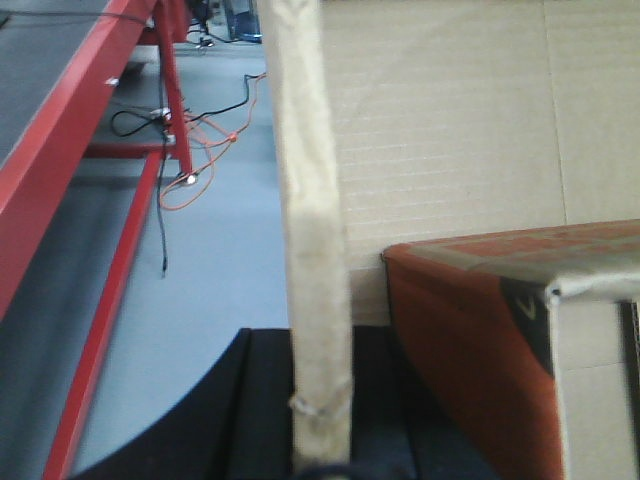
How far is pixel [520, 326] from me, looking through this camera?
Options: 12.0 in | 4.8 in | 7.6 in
4.8 in
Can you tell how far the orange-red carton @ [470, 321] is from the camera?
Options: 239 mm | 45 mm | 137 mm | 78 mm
137 mm
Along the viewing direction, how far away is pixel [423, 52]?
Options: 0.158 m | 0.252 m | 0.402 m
0.252 m
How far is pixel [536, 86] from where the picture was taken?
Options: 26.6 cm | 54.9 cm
26.6 cm
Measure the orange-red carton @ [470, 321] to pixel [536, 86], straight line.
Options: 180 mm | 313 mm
180 mm
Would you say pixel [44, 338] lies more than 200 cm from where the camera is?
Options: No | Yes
No
